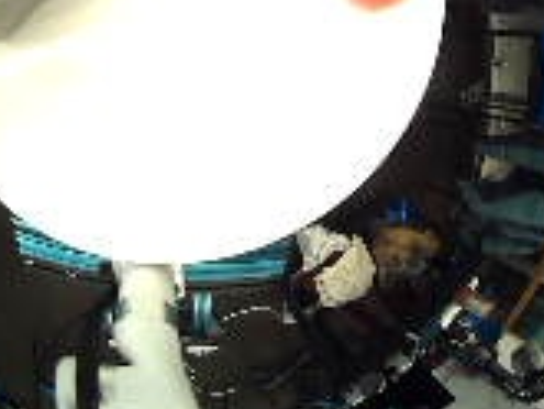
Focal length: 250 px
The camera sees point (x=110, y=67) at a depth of 25.8 cm.
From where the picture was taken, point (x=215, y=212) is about 41.2 cm away.
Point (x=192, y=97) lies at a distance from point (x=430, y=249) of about 126.3 cm.
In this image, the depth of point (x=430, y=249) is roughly 113.2 cm.
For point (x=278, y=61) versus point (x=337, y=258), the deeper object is point (x=337, y=258).
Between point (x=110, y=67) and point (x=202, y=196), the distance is 22.6 cm.
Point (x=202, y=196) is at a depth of 39.0 cm.
